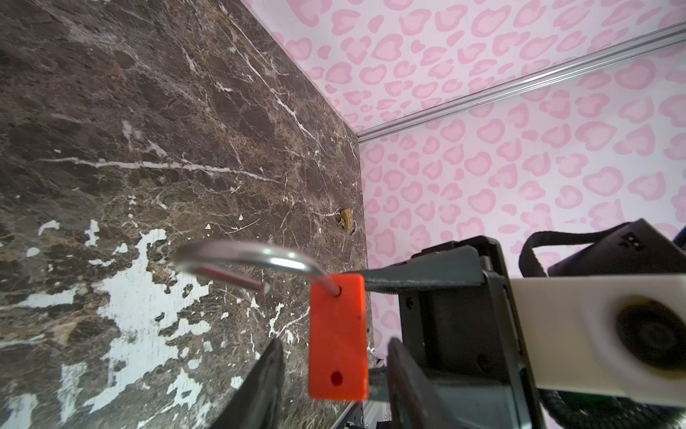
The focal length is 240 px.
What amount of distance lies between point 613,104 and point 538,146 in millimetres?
169

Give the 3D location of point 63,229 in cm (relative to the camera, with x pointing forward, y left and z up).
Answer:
(18.5, 20.9, -1.1)

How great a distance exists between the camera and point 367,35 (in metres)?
0.530

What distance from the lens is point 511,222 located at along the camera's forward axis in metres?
0.680

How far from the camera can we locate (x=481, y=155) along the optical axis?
734mm

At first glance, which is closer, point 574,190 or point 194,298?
point 194,298

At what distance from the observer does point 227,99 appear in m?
0.349

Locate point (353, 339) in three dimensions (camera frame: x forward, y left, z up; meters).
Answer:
(0.084, -0.007, -0.041)

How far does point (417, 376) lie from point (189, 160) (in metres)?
0.306

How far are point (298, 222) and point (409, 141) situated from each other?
0.566 m

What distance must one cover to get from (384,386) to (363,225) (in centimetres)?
68.8

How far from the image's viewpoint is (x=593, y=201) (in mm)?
604

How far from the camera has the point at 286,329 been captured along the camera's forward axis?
0.393m

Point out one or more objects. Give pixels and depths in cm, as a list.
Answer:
- red padlock [338, 334]: 8.6 cm

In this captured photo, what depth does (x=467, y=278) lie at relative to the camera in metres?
0.128

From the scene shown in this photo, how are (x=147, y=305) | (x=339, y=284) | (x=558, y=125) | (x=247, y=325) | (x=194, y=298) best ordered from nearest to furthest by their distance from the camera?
(x=339, y=284), (x=147, y=305), (x=194, y=298), (x=247, y=325), (x=558, y=125)

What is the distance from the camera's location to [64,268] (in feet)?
0.599
